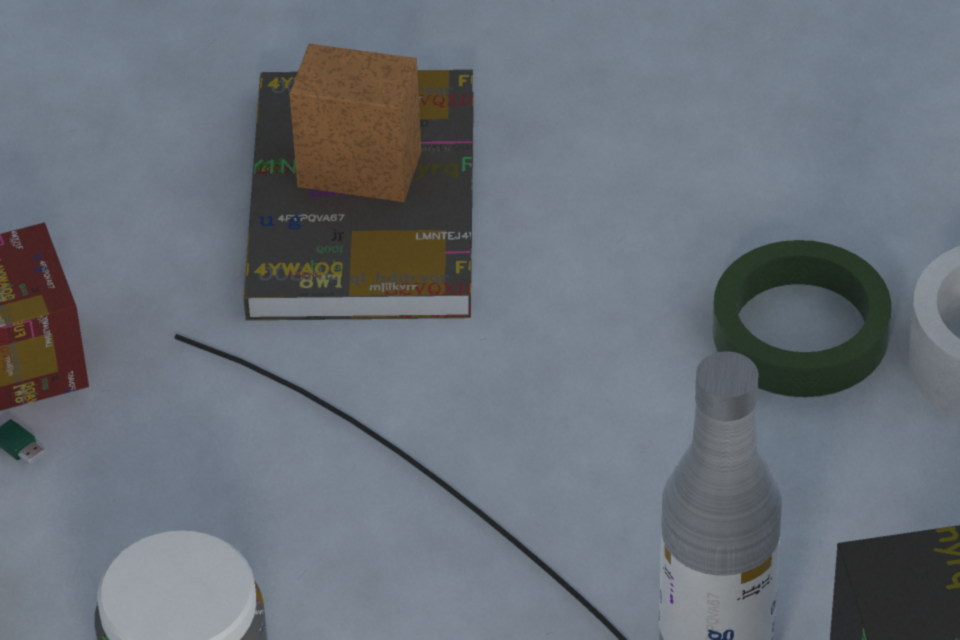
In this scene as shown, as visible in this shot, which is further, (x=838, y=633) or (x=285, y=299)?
(x=285, y=299)

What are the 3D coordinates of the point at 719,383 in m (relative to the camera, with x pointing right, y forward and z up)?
(0.115, 1.690, -0.030)

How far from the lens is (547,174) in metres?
2.12

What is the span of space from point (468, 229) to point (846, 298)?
224 millimetres

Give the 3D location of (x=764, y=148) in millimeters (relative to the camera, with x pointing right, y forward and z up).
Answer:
(172, 2132, 104)

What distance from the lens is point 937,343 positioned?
195.3cm

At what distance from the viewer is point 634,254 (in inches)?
81.60

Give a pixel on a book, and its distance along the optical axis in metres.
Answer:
[362,235], 2.061 metres

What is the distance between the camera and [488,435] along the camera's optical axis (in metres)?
1.98

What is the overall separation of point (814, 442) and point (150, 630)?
0.43 metres

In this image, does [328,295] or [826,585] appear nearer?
[826,585]

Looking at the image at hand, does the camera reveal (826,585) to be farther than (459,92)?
No

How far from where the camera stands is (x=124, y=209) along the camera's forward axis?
2.11 m

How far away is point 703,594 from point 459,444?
0.25 meters

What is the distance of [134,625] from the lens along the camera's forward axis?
173.4cm

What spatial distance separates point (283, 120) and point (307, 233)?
3.86 inches

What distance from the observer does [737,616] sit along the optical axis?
1.78 metres

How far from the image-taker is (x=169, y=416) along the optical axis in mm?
1994
